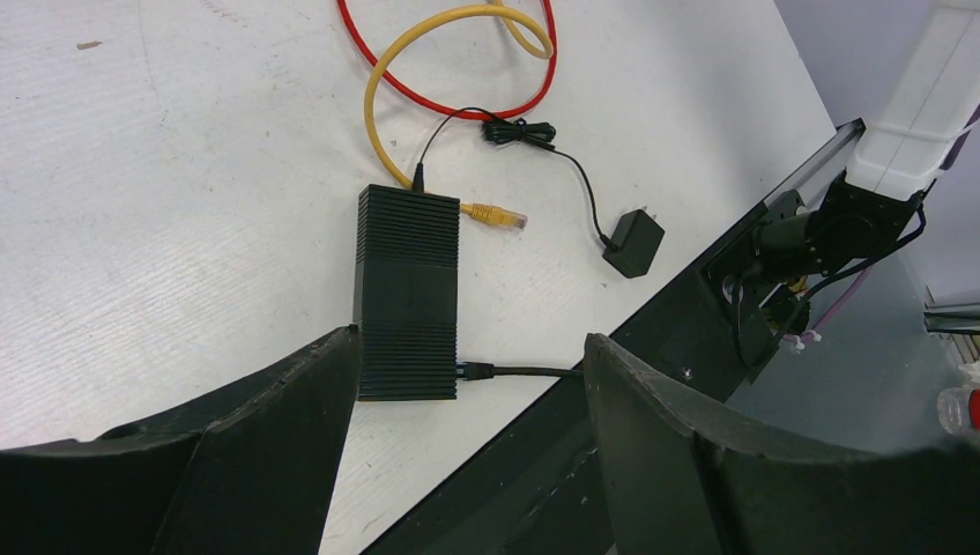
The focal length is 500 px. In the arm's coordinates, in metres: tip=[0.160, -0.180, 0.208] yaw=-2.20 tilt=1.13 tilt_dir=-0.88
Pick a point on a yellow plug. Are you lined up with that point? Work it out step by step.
Yellow plug: at (491, 214)
Spot straight below the gripper: (336, 358)
Error right in the picture ≈ 0.107 m
Error up in the picture ≈ 0.111 m
Picture right, in the arm's axes = (cos(yaw), sin(yaw)) = (cos(-2.20), sin(-2.20)) = (-0.589, -0.808)
Picture up, in the arm's axes = (-sin(yaw), cos(yaw)) = (0.808, -0.589)
Move = error right × picture right + error up × picture up = 0.107 × (-0.589, -0.808) + 0.111 × (0.808, -0.589) = (0.027, -0.152) m
Target = tip + move = (0.160, -0.180) + (0.027, -0.152) = (0.187, -0.332) m
Length of the move = √(0.027² + (-0.152)²) = 0.154 m
Lined up (within 0.02 m)? 0.154 ≥ 0.02, so no
